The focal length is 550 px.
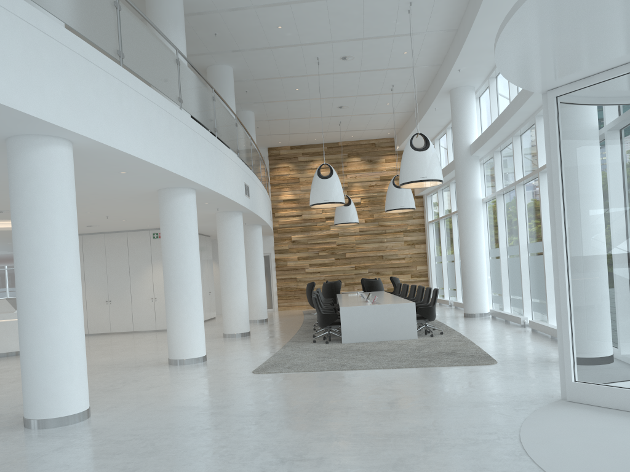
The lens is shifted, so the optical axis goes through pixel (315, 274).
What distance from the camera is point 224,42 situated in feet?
39.8

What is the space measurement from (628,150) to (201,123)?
787 cm

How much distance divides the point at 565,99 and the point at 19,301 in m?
5.96

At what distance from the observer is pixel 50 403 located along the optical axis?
18.8ft

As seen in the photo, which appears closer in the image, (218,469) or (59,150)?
(218,469)

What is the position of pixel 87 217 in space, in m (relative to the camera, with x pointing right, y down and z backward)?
(-5.36, -1.32, -12.87)

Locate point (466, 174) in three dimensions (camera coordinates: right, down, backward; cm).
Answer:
(403, -263, -1448)

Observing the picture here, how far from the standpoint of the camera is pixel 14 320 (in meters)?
12.5

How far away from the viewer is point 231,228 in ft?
43.8

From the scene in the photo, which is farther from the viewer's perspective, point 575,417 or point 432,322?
point 432,322

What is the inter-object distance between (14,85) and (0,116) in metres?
0.36

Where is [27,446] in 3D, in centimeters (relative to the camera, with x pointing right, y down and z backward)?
(-269, 162, -512)

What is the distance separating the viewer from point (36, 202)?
573 centimetres

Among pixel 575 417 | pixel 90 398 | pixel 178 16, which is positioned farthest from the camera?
pixel 178 16

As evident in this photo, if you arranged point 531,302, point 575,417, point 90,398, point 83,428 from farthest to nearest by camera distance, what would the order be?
1. point 531,302
2. point 90,398
3. point 83,428
4. point 575,417

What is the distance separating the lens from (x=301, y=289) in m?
22.2

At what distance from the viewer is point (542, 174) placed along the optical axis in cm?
1056

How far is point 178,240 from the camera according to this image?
950 cm

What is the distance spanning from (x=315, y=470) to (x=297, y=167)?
752 inches

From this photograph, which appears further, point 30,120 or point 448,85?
point 448,85

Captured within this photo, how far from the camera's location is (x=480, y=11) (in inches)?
403

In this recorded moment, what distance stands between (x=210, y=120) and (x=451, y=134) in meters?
10.6

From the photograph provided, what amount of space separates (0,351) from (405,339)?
9.03m
